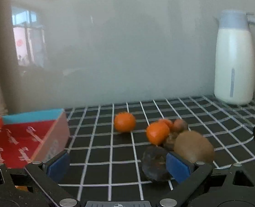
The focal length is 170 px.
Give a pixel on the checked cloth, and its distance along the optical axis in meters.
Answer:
(109,150), 0.285 meters

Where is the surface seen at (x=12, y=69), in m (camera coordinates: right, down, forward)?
(-0.396, -0.124, 0.486)

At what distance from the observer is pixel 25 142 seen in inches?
12.23

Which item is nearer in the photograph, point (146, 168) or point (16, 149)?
point (146, 168)

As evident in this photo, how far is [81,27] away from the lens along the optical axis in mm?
463

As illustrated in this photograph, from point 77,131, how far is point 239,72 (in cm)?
43.5

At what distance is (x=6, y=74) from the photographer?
1.605 ft

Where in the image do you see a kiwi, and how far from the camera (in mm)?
(195, 146), 204 mm

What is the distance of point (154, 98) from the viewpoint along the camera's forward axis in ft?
1.761

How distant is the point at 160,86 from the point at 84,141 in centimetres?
30.4

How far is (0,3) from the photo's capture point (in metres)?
0.405

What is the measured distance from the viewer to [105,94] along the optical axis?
20.76 inches

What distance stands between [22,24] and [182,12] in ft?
1.684

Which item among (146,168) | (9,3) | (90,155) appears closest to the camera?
(146,168)

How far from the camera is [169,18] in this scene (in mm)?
461

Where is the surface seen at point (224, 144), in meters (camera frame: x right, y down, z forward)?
(0.176, 0.070, 0.265)

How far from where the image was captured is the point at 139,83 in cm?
52.1

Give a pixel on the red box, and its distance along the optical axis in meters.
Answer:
[11,144], 0.306 meters

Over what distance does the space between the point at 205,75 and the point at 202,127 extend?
25.4 cm

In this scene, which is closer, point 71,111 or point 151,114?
point 151,114
